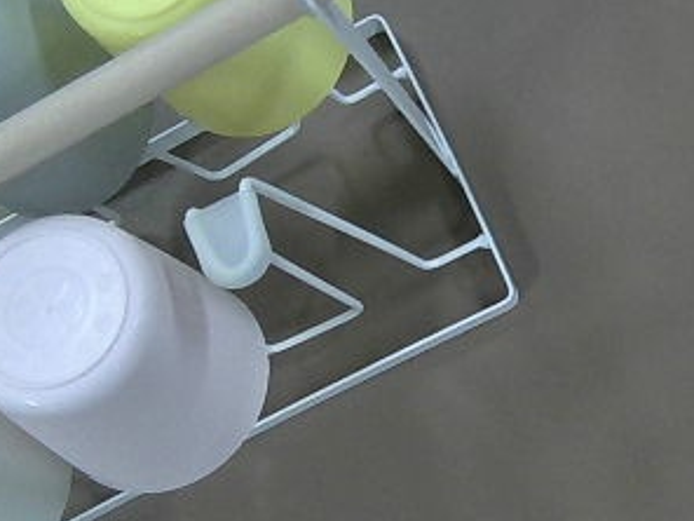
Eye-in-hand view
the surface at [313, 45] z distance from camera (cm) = 35.4
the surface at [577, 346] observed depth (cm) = 41.3
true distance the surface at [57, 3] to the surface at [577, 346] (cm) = 21.8
